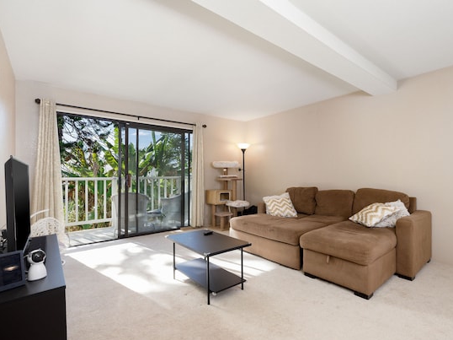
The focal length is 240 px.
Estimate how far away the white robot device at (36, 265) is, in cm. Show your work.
Edges: (35, 249), (37, 280)
Physical size ≈ 15.8 cm
Apparent size = sqrt((37 - 35)^2 + (280 - 249)^2) = 31 px
Depth = focal length * physical size / apparent size = 240 * 15.8 / 31 = 122.3 cm
